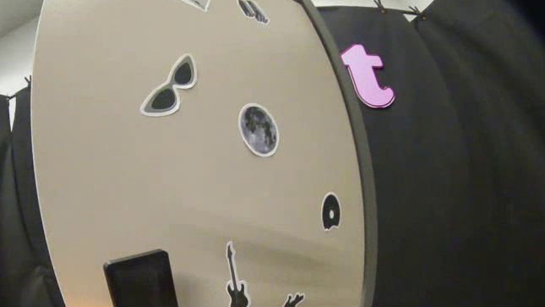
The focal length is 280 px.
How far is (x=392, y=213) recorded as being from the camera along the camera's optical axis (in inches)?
32.10

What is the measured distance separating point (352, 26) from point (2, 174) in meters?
1.445

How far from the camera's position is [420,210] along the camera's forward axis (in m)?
0.811

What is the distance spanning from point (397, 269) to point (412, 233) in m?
0.140

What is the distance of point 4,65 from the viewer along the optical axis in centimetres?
94.3

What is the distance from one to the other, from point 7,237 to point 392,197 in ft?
4.438

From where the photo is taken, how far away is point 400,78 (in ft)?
2.820

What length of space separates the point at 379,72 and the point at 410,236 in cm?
60.3

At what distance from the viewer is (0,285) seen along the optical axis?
0.491m

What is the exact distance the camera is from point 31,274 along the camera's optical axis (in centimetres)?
66.3

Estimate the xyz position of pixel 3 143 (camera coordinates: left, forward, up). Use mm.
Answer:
(1005, 701, 109)

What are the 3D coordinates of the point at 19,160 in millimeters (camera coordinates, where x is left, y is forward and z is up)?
(964, 755, 20)

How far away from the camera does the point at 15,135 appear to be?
0.764m

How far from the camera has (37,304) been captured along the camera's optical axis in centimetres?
61.1

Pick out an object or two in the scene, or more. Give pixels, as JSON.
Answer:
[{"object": "shoe cabinet door", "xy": [176, 165]}, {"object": "dark strip", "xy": [365, 172]}]
